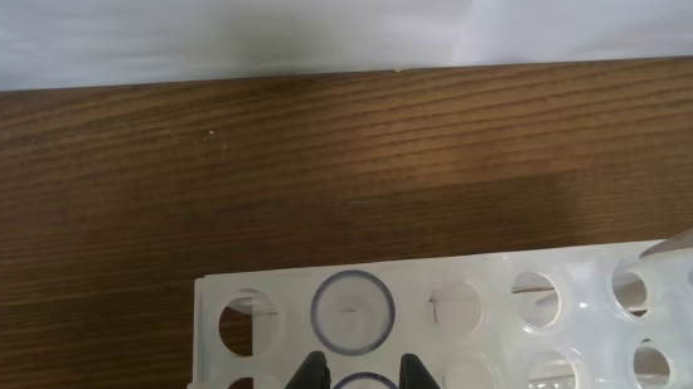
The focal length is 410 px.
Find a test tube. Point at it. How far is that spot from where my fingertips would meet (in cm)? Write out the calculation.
Where the fingertips would meet: pixel (363, 378), depth ~ 9.6 cm
Test tube: pixel (353, 301), depth ~ 11.4 cm
Forward = object depth - fingertip depth = 11.4 - 9.6 = 1.8 cm
Right of the fingertips ~ -0.3 cm
Down from the fingertips ~ -1.5 cm
Straight-line distance = sqrt(forward**2 + right**2 + down**2) = sqrt(1.8**2 + (-0.3)**2 + (-1.5)**2) = 2.4 cm
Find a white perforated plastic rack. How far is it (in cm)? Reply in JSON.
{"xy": [571, 340], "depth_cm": 12.1}
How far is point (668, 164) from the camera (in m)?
0.247
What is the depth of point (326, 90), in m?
0.245
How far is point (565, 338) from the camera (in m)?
0.121
